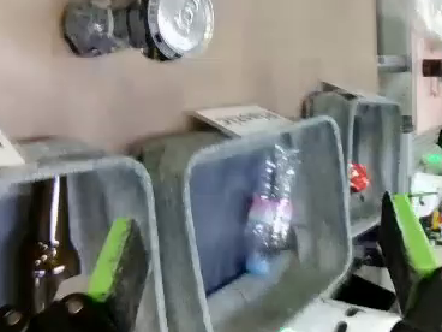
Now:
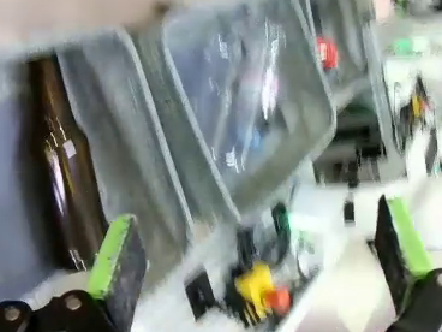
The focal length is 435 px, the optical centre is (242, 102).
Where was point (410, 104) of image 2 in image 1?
[430, 216]
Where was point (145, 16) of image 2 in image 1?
[178, 127]
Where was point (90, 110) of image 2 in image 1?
[93, 225]
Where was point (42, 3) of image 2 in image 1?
[66, 99]
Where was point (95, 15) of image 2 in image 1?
[122, 119]
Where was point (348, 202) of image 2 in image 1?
[342, 323]
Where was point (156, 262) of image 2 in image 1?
out of view
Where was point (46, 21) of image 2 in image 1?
[66, 120]
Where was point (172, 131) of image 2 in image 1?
[172, 266]
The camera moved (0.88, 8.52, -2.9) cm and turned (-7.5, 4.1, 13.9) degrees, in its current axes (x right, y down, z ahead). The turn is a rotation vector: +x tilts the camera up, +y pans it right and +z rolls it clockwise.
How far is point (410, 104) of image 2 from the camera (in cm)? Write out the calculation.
Same point in image 1: (430, 216)
Lens distortion: too large to triangulate
Depth: about 202.4 cm
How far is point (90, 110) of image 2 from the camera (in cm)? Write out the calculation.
Same point in image 1: (93, 225)
Lens distortion: too large to triangulate
Depth: about 38.9 cm
